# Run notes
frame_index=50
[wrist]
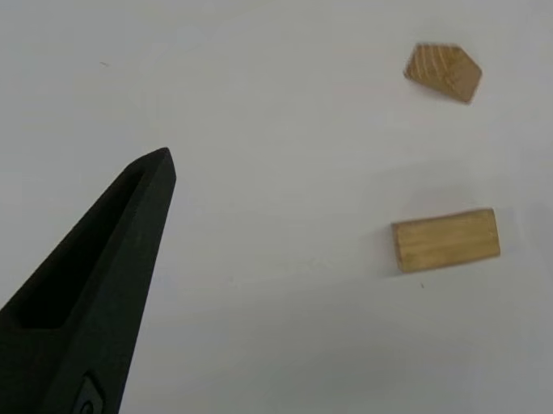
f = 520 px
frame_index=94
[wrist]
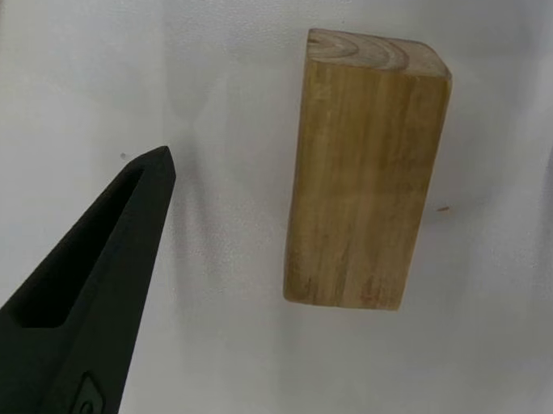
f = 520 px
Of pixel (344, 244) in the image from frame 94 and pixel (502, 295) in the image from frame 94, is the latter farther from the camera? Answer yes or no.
Yes.

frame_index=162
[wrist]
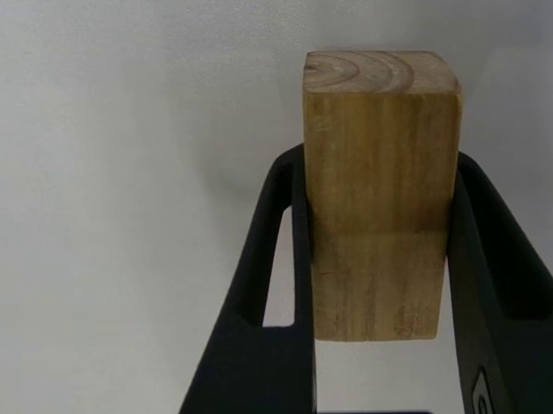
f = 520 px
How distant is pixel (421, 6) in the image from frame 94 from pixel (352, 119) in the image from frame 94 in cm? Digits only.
4

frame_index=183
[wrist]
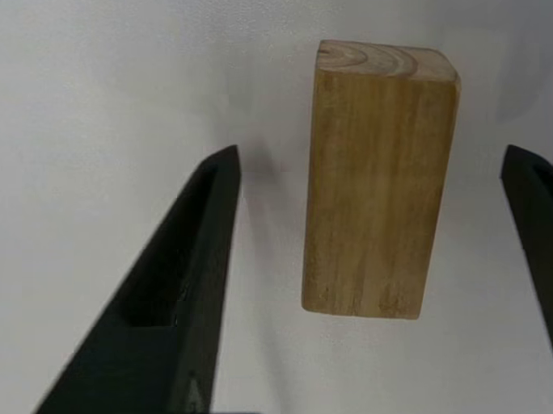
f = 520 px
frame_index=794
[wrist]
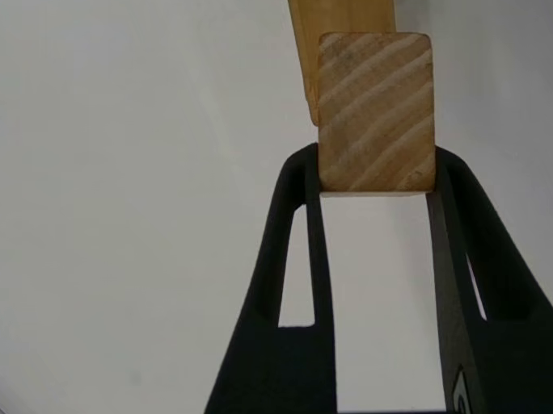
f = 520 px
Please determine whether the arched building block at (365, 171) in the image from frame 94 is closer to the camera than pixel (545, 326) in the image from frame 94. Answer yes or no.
Yes.

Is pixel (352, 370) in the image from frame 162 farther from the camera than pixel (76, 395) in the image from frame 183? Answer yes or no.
Yes.

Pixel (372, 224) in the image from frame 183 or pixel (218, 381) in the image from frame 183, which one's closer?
pixel (372, 224) in the image from frame 183

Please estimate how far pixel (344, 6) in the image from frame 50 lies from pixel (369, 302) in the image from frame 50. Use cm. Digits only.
20

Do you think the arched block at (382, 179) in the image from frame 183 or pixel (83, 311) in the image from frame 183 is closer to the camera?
arched block at (382, 179) in the image from frame 183

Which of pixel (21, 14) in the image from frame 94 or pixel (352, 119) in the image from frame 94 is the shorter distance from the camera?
pixel (352, 119) in the image from frame 94

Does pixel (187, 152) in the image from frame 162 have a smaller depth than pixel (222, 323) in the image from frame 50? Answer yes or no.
Yes.

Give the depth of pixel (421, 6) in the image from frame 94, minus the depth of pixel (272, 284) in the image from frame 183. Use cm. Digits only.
-4

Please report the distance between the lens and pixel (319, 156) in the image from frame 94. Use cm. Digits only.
11

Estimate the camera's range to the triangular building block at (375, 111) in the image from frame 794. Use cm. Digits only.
10

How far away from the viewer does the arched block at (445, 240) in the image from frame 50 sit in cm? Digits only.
30

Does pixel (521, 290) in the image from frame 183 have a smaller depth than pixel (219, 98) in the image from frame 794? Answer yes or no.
Yes.

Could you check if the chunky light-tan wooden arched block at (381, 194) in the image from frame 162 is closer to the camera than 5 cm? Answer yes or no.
No.

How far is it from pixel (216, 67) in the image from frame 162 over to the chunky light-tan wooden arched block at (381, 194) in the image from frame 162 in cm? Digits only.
5

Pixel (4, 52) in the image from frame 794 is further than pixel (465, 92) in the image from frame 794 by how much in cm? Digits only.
5

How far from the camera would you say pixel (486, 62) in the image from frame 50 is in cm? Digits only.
33

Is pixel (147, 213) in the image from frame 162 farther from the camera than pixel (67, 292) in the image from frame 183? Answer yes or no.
No.

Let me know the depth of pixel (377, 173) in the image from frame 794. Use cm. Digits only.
11

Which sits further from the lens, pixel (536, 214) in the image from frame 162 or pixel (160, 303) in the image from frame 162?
pixel (160, 303) in the image from frame 162

